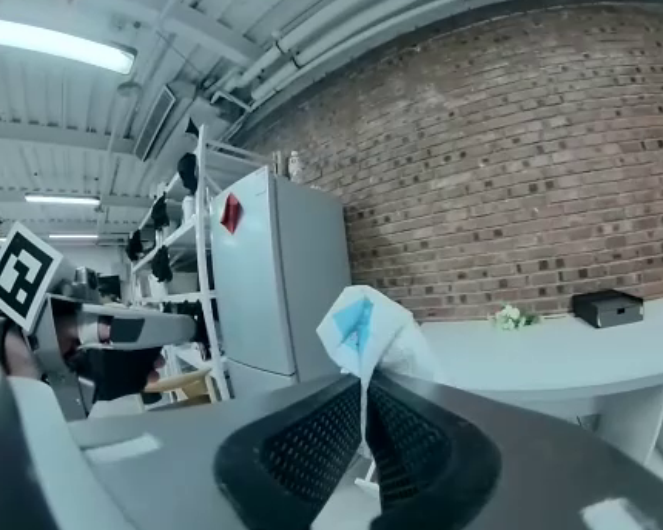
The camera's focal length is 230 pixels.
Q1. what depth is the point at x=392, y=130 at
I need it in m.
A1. 1.179m.

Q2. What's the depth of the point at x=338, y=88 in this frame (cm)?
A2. 140.0cm.

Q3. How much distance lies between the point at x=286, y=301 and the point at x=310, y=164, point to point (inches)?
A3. 41.9in.

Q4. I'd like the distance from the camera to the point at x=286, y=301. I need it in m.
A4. 0.936m.

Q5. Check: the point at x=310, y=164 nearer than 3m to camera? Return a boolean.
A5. True

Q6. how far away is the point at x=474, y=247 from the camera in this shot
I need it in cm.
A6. 96.2cm.

